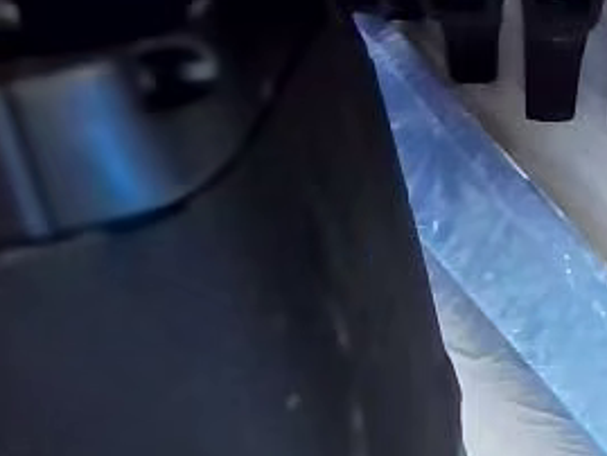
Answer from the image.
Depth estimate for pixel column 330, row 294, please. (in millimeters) 71 millimeters
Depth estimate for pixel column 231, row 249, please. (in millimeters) 64 millimeters
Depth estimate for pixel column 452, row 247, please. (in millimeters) 139 millimeters
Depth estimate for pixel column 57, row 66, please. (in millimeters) 50 millimeters
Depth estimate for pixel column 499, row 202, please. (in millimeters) 142 millimeters
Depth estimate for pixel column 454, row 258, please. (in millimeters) 139 millimeters
